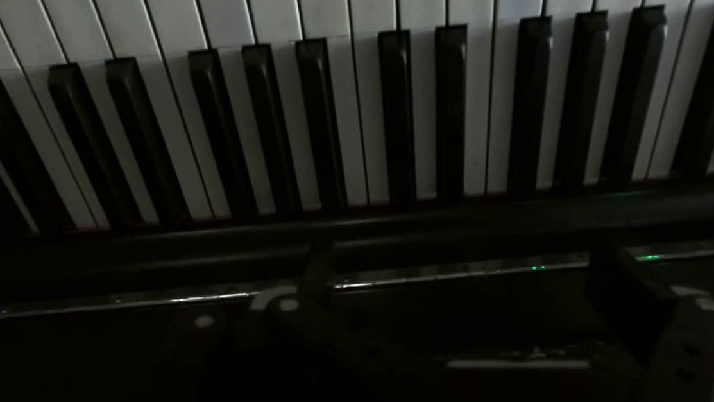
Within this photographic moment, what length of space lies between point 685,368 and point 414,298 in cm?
18.6

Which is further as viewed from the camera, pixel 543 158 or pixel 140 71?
pixel 543 158

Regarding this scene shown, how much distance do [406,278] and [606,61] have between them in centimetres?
15.6

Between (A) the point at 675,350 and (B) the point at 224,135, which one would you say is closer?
(A) the point at 675,350

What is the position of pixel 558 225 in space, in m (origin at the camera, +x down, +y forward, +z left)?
(0.014, 0.264, -0.114)

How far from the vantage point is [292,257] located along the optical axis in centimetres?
27.2

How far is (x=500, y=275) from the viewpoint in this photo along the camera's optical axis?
0.890 ft

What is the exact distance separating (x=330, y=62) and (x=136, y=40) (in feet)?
0.309

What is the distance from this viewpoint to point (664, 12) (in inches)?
8.78

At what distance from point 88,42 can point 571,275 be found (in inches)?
11.07

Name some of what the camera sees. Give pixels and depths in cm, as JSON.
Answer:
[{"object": "keys", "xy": [373, 11], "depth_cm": 22.4}]

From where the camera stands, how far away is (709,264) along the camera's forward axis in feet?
0.857

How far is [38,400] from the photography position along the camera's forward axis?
0.815ft

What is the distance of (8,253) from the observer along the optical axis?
0.907ft

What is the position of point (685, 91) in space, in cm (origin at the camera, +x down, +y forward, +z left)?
(-5.7, 24.3, -17.2)

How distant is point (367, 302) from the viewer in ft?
0.876

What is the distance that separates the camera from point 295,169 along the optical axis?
268 millimetres

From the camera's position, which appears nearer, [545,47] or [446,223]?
[545,47]
